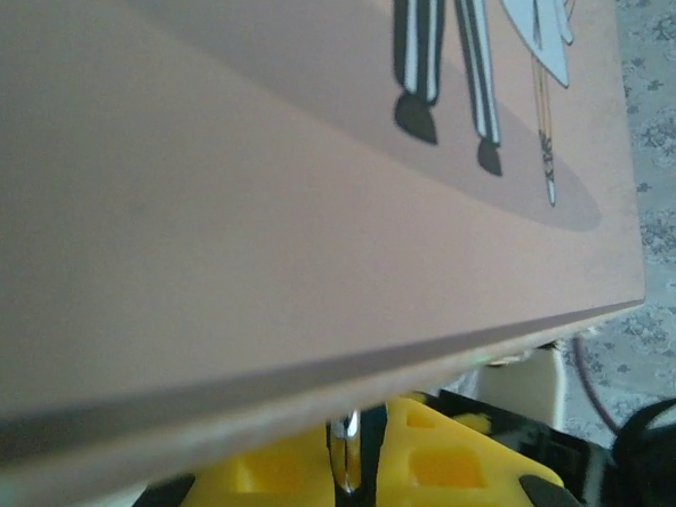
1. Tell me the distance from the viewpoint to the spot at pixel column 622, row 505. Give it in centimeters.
Roughly 18.8 centimeters from the viewpoint.
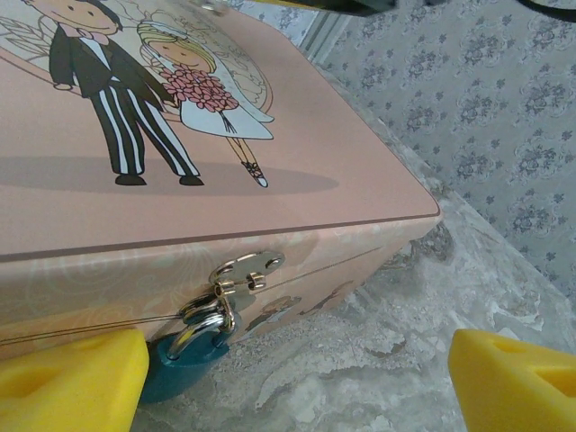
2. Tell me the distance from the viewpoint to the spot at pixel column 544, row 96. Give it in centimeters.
Roughly 47.2 centimeters from the viewpoint.
